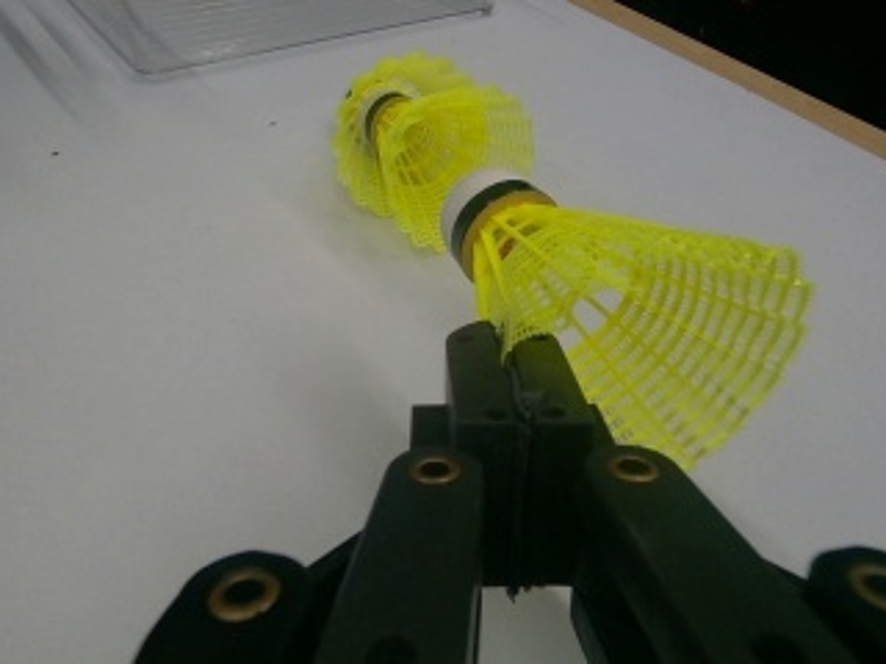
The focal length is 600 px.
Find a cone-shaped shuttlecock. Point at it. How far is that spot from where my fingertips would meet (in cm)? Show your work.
Where the fingertips would meet: pixel (492, 367), depth: about 11.2 cm
Cone-shaped shuttlecock: pixel (430, 128), depth: about 24.3 cm
Ahead = object depth - fingertip depth = 24.3 - 11.2 = 13.1 cm
Right of the fingertips: about -1.5 cm
Down from the fingertips: about -8.9 cm
Total distance = sqrt(ahead^2 + right^2 + down^2) = sqrt(13.1^2 + (-1.5)^2 + (-8.9)^2) = 15.9 cm
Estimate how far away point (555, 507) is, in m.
0.078
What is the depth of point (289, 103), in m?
0.308
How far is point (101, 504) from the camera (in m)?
0.158
